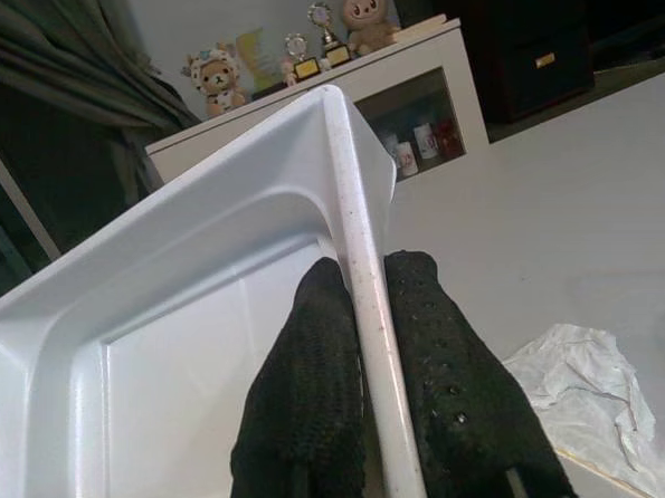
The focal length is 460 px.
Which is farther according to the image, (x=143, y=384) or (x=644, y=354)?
(x=644, y=354)

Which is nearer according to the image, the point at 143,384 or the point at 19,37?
the point at 143,384

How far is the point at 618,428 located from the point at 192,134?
923 mm

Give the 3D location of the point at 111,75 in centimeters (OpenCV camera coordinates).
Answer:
(-56.1, -44.1, 113.9)

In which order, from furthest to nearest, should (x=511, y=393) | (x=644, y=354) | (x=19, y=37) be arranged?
1. (x=19, y=37)
2. (x=644, y=354)
3. (x=511, y=393)

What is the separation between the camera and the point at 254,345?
0.135m

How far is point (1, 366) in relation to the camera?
17.2 centimetres

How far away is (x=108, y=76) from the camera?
1138 millimetres

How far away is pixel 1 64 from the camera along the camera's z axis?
3.551 ft

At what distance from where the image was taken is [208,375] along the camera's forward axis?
0.146 m

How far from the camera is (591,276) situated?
0.971 ft

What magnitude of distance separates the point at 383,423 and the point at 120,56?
1.274 meters

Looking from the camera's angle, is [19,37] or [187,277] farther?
[19,37]

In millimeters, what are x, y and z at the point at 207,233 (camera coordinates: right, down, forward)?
(-37, -4, 134)

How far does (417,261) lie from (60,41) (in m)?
1.307

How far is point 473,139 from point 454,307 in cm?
105.7

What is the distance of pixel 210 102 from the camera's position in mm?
1158

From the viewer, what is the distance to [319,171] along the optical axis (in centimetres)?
10.8

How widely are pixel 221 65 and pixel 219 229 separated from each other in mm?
1118

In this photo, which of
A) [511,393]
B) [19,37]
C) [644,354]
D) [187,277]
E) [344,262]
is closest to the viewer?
[511,393]

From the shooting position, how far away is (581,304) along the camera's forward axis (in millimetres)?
274

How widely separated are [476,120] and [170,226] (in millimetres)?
1024

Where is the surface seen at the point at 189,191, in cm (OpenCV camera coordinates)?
(-3.9, -1.6, 12.4)
